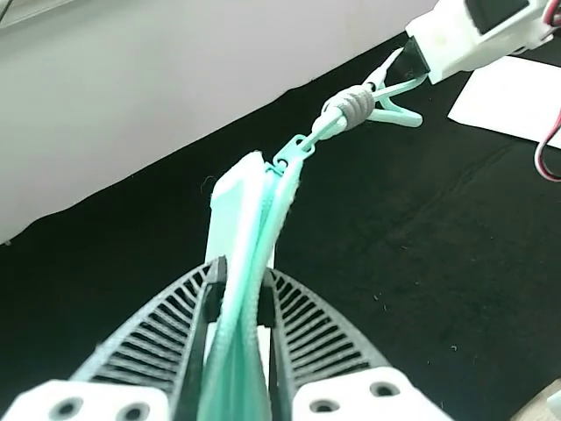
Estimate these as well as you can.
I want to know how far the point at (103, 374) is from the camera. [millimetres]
roughly 82 millimeters

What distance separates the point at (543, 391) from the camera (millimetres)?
roughly 367 millimeters

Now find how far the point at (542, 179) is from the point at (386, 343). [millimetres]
roughly 358 millimeters

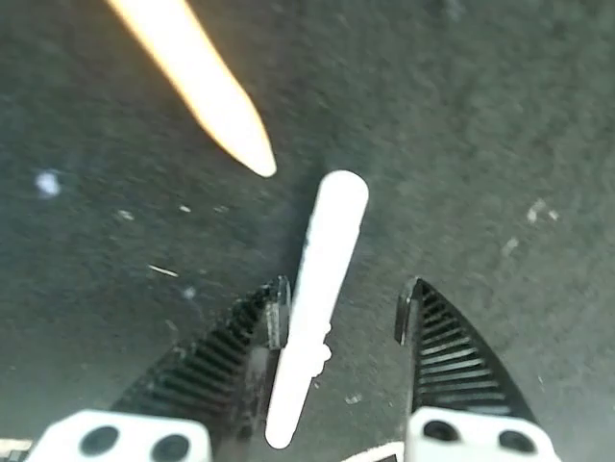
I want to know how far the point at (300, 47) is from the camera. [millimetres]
roughly 104 millimeters

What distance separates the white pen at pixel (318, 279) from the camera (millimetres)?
roughly 141 millimeters

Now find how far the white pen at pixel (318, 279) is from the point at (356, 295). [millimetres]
roughly 23 millimeters

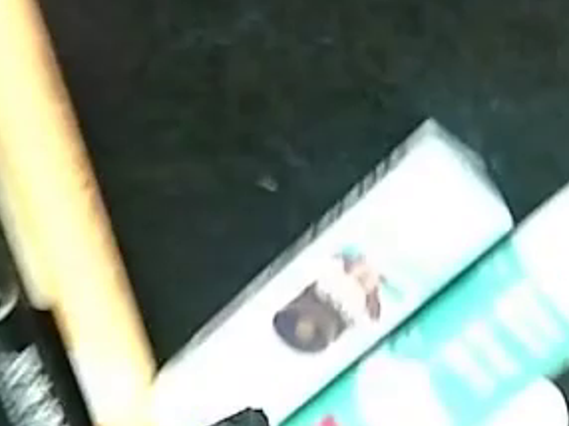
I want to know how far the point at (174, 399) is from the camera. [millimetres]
roughly 147 millimeters

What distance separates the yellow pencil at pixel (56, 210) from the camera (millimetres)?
roughly 144 millimeters

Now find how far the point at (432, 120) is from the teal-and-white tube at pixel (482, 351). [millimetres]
roughly 37 millimeters

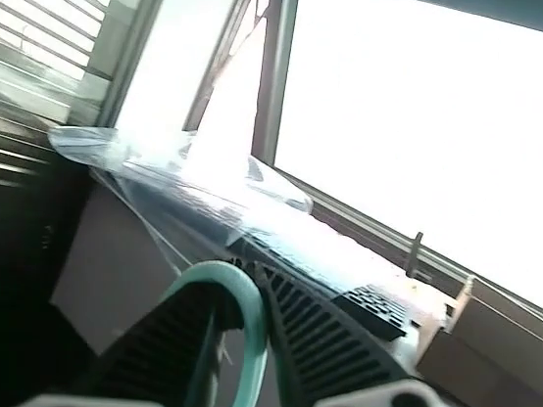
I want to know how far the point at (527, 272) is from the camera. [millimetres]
roughly 841 millimeters

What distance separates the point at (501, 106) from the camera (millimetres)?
roughly 824 millimeters

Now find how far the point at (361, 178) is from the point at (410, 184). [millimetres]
roughly 119 millimeters

